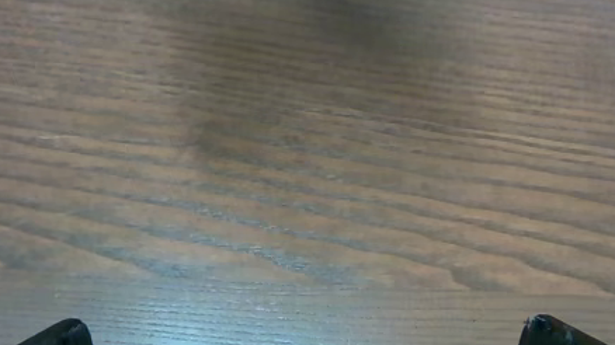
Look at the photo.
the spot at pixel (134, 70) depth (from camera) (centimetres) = 25
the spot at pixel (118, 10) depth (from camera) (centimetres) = 25
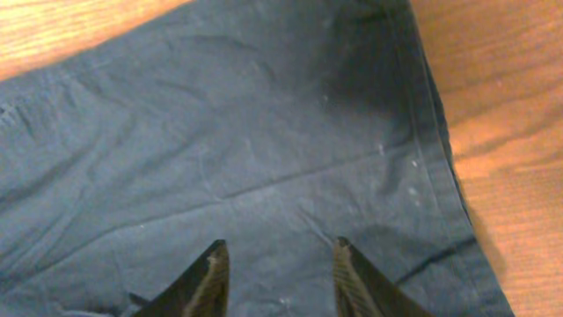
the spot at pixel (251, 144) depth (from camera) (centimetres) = 22
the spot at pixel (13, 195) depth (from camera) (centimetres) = 26
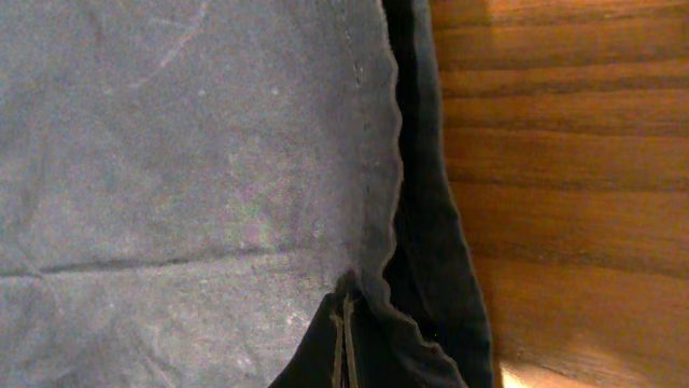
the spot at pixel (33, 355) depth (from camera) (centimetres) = 17
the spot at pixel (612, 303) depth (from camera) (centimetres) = 7
